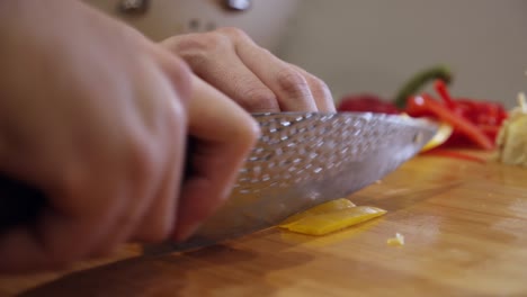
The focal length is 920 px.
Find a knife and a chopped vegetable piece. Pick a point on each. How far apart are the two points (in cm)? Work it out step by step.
Knife: at (306, 169), depth ≈ 49.9 cm
Chopped vegetable piece: at (335, 219), depth ≈ 50.5 cm
Gap across the image ≈ 3.2 cm
Depth gap = 50.5 − 49.9 = 0.6 cm
Total distance = √(gap across the image² + depth gap²) = √(3.2² + 0.6²) = 3.3 cm
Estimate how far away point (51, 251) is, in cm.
33.9
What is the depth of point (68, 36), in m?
0.329
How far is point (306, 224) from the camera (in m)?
0.498
